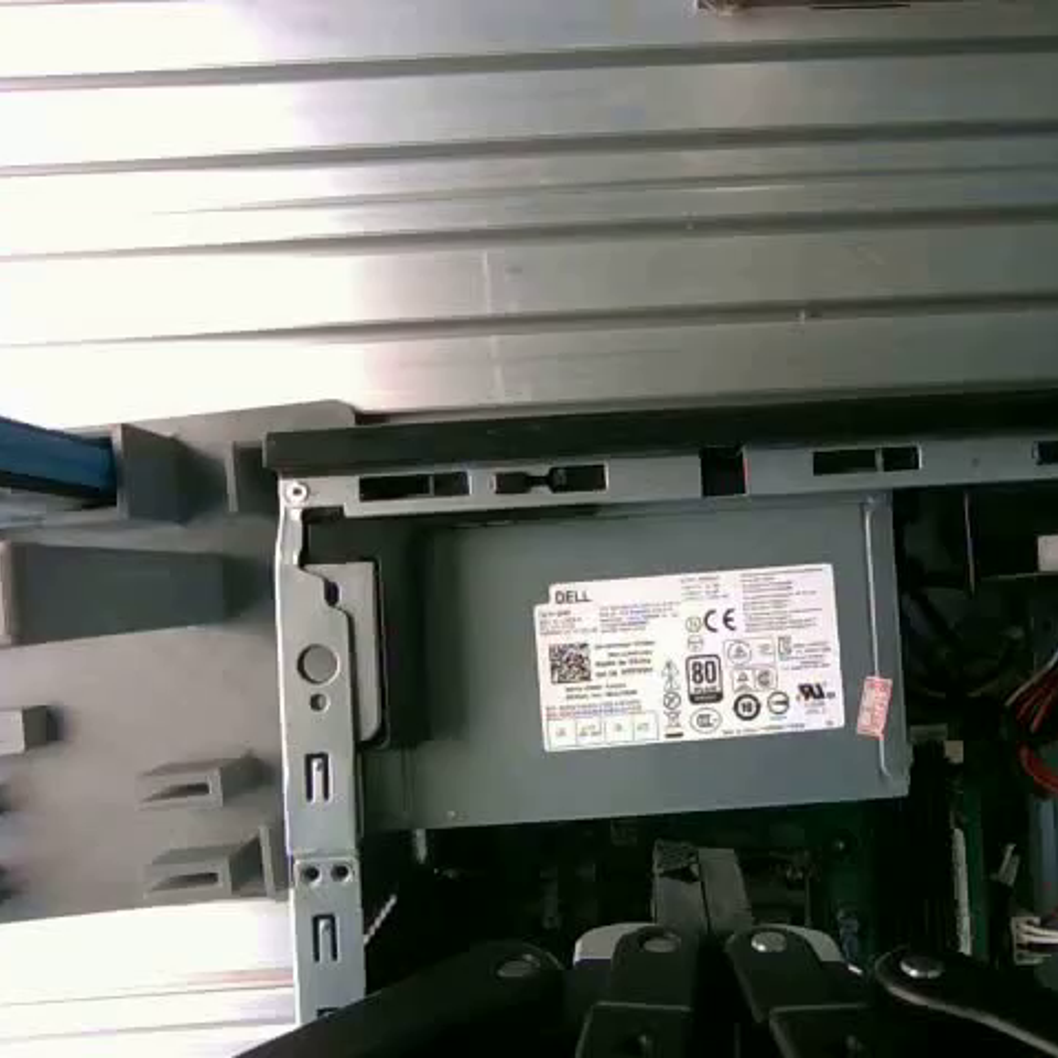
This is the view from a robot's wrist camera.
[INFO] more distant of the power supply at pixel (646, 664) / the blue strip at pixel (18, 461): The blue strip.
